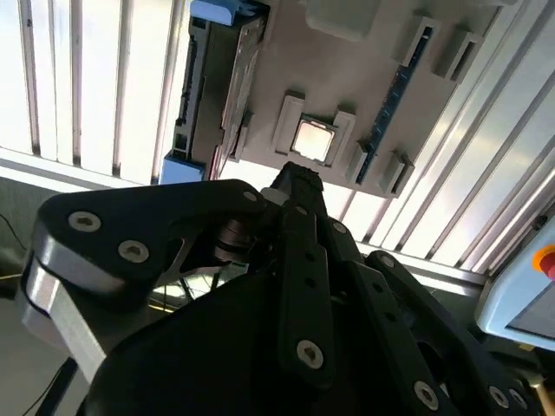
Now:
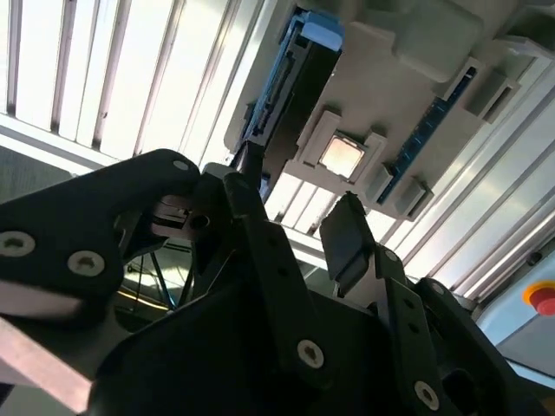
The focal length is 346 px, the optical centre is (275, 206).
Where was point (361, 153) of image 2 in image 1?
[331, 134]
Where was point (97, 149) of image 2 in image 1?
[79, 166]
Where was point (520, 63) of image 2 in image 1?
[484, 15]
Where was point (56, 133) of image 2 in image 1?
[39, 155]
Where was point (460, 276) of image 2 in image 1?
[465, 249]
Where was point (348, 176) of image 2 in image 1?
[322, 159]
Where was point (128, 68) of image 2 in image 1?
[92, 83]
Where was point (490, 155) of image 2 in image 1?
[471, 118]
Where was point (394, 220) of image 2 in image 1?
[382, 199]
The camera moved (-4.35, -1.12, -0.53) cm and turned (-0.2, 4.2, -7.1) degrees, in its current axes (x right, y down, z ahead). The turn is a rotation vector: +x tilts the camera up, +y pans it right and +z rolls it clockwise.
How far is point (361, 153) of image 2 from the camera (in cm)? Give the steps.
Match in image 1: (331, 134)
Lens distortion: small
With the camera's turn undone = (331, 134) rotated by (0.2, -4.2, 7.1) degrees = (314, 139)
Shift in x = 314 - 361 = -47 px
Pixels from centre = 314 - 275 = 39 px
Depth = (focal length * move right - pixels from centre * move ahead) / shift = (346 * (-4.35) - 39 * (-0.53)) / (-47) = (-1505.1 - (-20.67)) / (-47) = -1484.43 / (-47) = 31.6 cm
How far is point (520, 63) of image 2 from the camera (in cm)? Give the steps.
Match in image 1: (484, 15)
Lens distortion: small
With the camera's turn undone = (484, 15) rotated by (0.2, -4.2, 7.1) degrees = (472, 46)
Shift in x = 472 - 520 = -48 px
Pixels from centre = 472 - 275 = 197 px
Depth = (focal length * move right - pixels from centre * move ahead) / shift = (346 * (-4.35) - 197 * (-0.53)) / (-48) = (-1505.1 - (-104.41)) / (-48) = -1400.69 / (-48) = 29.2 cm
